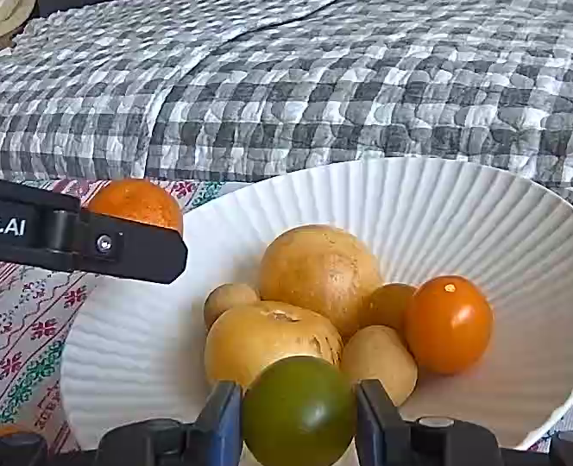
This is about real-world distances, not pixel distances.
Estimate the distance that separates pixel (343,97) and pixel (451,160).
They're about 104 mm apart.
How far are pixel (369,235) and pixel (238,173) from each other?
I get 135 mm.
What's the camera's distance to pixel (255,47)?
Roughly 493 mm.
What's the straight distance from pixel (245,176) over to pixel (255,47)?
Close to 140 mm.
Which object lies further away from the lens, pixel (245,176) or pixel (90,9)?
pixel (90,9)
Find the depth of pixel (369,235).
Maybe 304 mm.
